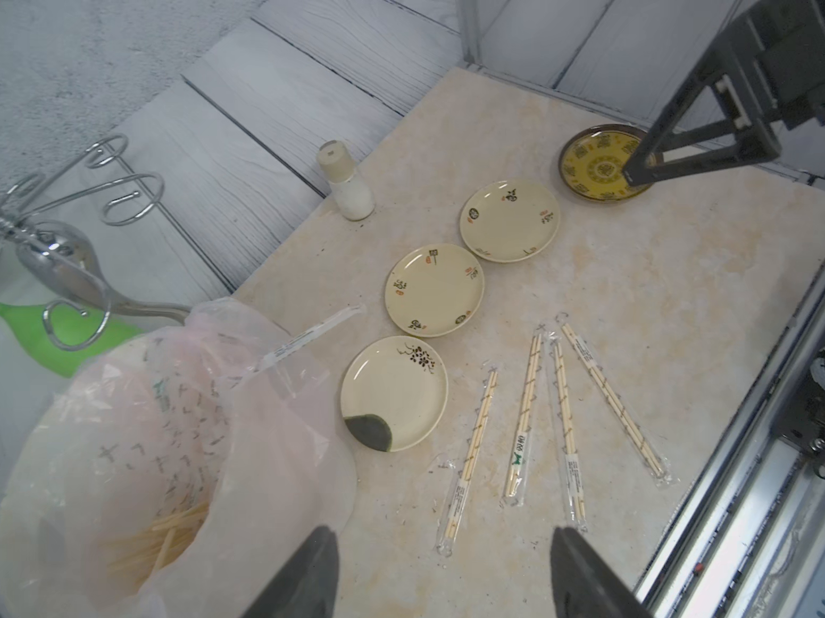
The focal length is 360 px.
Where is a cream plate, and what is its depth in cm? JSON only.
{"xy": [394, 390], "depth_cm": 48.2}
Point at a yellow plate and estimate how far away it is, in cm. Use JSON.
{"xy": [597, 151], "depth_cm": 57.2}
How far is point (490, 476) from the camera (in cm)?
42.3
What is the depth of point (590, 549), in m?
0.08
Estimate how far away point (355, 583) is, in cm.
40.7
